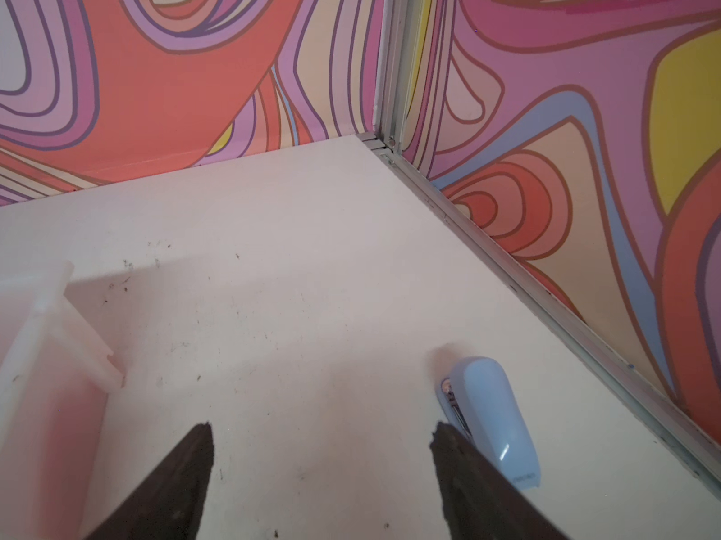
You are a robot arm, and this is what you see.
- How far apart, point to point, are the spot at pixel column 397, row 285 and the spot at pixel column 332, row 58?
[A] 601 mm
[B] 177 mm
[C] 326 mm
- [C] 326 mm
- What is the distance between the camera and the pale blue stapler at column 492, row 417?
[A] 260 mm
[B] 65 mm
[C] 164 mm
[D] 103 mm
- [C] 164 mm
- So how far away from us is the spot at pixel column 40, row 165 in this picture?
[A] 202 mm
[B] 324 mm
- [B] 324 mm
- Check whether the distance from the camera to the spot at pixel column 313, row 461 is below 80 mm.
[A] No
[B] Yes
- [A] No
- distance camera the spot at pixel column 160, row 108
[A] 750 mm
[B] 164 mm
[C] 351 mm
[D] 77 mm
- [C] 351 mm
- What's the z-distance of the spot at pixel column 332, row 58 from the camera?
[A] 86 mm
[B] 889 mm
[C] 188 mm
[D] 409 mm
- [D] 409 mm
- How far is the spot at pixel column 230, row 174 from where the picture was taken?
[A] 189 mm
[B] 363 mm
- [B] 363 mm
